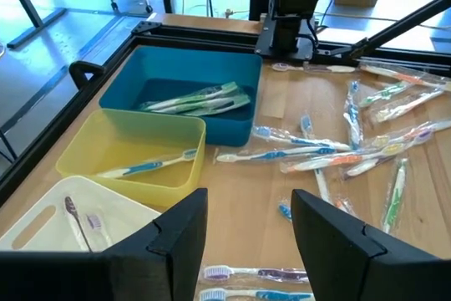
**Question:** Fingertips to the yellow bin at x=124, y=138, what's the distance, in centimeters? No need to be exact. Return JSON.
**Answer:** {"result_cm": 40}

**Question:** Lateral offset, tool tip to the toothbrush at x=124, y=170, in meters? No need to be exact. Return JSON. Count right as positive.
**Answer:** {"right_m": -0.16}

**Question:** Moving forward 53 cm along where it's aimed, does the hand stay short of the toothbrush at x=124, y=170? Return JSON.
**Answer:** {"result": false}

